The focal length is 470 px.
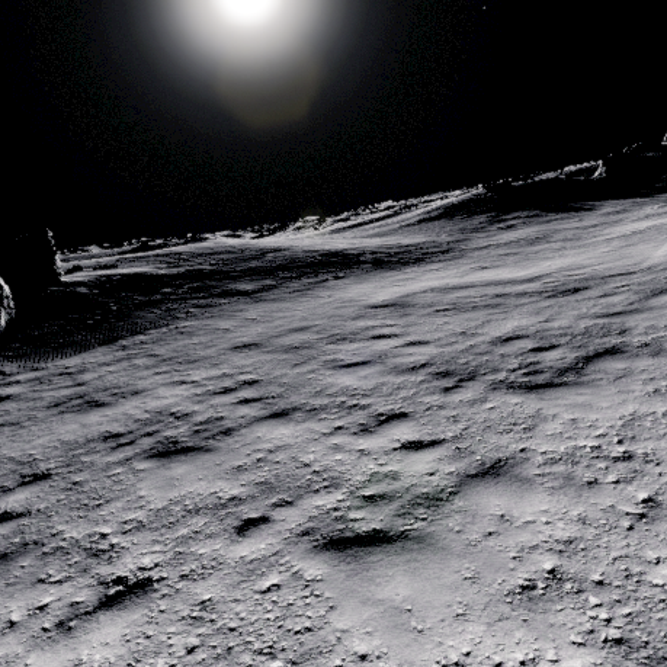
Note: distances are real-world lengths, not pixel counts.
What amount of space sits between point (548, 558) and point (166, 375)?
33.1ft

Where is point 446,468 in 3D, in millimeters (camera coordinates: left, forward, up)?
(-1338, 5706, -1566)

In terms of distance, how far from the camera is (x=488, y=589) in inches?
153

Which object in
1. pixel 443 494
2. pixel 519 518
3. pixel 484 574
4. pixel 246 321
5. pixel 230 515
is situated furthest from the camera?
pixel 246 321

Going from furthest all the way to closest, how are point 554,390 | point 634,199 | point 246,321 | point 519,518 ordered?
point 634,199 > point 246,321 > point 554,390 > point 519,518

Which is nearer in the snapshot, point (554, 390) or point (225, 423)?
point (554, 390)

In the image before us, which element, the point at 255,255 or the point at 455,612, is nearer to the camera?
the point at 455,612

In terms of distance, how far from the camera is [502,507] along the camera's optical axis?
4.80 meters

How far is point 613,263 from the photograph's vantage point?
1484 centimetres

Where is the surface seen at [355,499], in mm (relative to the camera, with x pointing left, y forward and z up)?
(-244, 5490, -1840)

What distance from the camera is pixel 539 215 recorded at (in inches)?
1239

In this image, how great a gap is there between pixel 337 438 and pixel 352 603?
3140mm

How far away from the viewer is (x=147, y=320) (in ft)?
60.5

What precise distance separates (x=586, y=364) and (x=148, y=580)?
703 centimetres

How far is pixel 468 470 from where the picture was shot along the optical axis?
5.57m

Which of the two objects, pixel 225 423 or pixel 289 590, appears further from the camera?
pixel 225 423

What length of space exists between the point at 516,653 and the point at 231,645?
209 centimetres

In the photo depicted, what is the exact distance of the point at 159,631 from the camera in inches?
165

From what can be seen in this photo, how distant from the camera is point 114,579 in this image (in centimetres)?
500

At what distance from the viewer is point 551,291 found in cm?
1323

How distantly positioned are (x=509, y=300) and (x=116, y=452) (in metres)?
10.5

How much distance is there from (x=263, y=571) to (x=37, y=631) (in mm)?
2068

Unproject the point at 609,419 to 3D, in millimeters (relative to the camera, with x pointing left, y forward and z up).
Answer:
(-3477, 6015, -1049)
